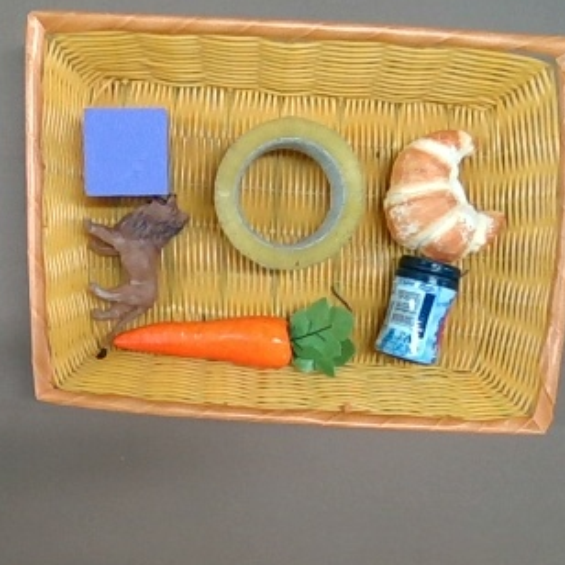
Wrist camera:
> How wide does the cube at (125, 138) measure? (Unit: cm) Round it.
6
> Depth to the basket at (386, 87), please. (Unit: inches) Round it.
21
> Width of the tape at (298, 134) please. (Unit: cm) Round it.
11
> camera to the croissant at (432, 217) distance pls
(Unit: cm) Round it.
52
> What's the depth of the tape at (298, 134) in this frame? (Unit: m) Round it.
0.52
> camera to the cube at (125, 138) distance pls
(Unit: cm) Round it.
50
